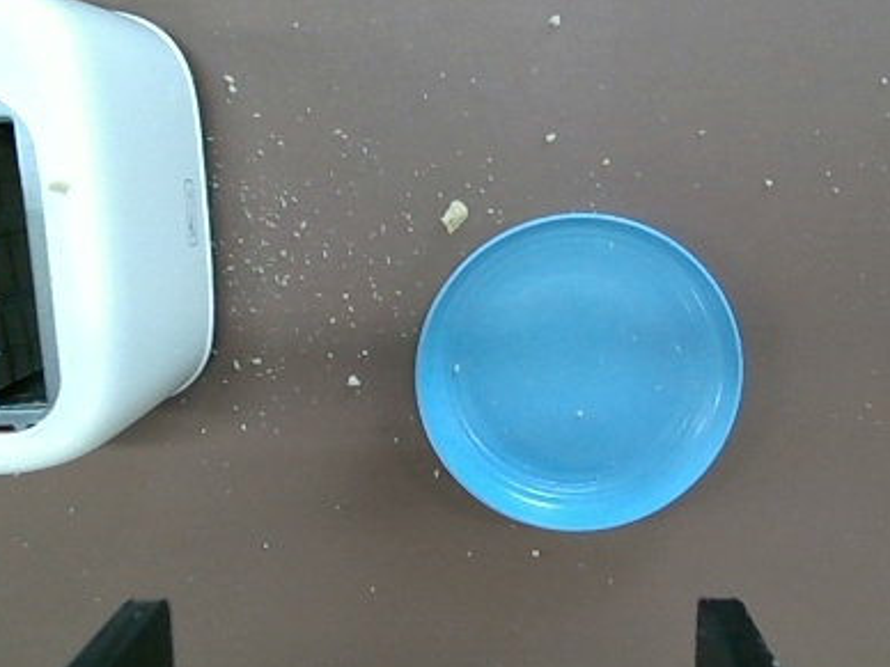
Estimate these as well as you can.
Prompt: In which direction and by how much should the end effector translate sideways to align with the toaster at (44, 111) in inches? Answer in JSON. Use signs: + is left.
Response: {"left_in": 7.1}

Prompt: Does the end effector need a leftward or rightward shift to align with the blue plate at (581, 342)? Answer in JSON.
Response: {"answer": "right"}

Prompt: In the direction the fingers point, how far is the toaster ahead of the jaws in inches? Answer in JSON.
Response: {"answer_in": 8.7}

